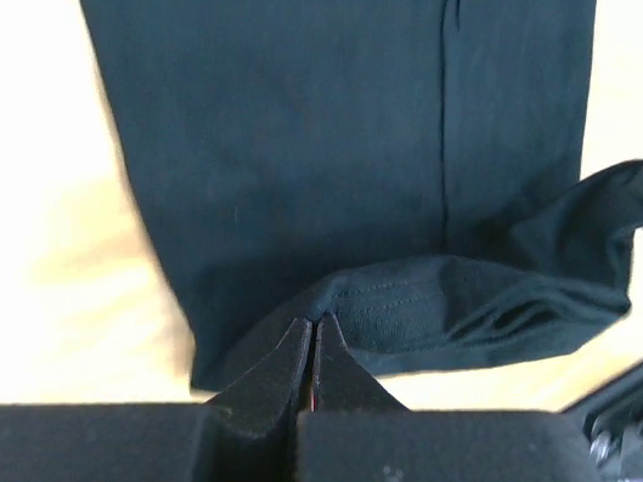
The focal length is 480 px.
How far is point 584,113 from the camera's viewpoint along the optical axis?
28.1 centimetres

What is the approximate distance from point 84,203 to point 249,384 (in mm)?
123

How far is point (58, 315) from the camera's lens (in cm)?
18.4

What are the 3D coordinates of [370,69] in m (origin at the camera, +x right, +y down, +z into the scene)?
(0.022, -0.076, 0.213)

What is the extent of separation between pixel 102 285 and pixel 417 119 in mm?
159

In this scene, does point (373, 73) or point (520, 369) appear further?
point (520, 369)

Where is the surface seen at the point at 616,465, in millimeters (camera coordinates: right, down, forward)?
(272, 206, 415)

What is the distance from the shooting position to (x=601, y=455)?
399 millimetres

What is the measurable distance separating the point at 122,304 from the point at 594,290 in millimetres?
219

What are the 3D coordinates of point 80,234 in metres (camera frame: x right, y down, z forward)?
(-0.090, -0.002, 0.181)

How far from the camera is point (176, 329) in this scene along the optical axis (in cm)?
20.6

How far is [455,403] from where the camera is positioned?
300 millimetres

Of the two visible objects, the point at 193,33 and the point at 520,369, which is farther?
the point at 520,369

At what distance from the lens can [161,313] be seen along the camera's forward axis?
201mm

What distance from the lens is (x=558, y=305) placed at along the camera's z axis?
231mm

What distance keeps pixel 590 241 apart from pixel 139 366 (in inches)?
8.54

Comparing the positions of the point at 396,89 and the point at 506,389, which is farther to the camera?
the point at 506,389

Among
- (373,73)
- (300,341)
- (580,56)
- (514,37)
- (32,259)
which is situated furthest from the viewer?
(580,56)

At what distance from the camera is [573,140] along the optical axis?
11.13 inches

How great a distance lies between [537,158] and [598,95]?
6.5 centimetres

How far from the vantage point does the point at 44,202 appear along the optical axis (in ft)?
0.567

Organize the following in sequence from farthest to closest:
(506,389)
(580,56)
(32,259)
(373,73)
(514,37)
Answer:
(506,389) → (580,56) → (514,37) → (373,73) → (32,259)

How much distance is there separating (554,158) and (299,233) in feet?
0.551
